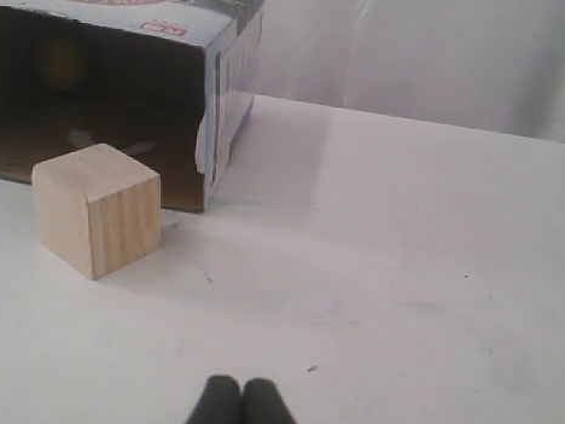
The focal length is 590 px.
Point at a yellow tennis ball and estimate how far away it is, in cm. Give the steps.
Pixel: (62, 61)
Opposite edges: (34, 64), (88, 64)
Apparent size = 88 - 34 = 54 px
Real size ~ 5.8 cm
Depth = focal length * real size / apparent size = 590 * 5.8 / 54 = 63.4 cm
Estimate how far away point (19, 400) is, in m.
0.312
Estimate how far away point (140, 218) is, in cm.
40.0
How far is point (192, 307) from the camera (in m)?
0.383
